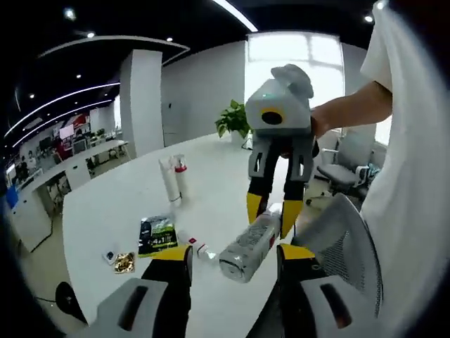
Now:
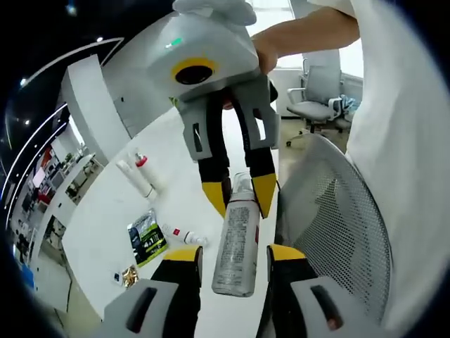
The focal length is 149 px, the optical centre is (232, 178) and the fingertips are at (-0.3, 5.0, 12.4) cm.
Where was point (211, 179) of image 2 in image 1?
[256, 192]
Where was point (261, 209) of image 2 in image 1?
[282, 229]
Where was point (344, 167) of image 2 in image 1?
[356, 222]
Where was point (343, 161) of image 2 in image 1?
[357, 217]
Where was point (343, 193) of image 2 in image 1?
[350, 244]
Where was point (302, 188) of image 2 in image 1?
[314, 238]
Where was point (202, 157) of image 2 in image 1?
[256, 175]
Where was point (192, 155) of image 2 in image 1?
[249, 172]
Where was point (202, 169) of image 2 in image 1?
[252, 183]
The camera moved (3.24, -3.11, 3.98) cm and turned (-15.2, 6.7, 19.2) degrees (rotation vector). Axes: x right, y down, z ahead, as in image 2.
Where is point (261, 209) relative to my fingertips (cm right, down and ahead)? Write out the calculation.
In image 1: (282, 229)
Lens distortion: too large to triangulate
Depth by eye ≈ 13.2 cm
Right of the camera = (x - centre x) * depth / focal length = (261 - 232) * 13.2 / 149 = 2.6 cm
Down from the camera = (y - centre y) * depth / focal length = (209 - 178) * 13.2 / 149 = 2.7 cm
From the fingertips = (right, down, depth) - fingertips = (2.6, 2.7, 13.2) - (-0.3, 5.0, 12.4) = (2.9, -2.3, 0.8) cm
Between the fingers? no
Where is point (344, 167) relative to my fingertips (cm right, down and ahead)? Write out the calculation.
In image 1: (356, 222)
Lens distortion: too large to triangulate
Depth by eye ≈ 17.4 cm
Right of the camera ≈ 16.5 cm
Down from the camera ≈ -1.6 cm
From the fingertips = (right, down, depth) - fingertips = (16.5, -1.6, 17.4) - (-0.3, 5.0, 12.4) = (16.8, -6.6, 5.0) cm
Between the fingers? no
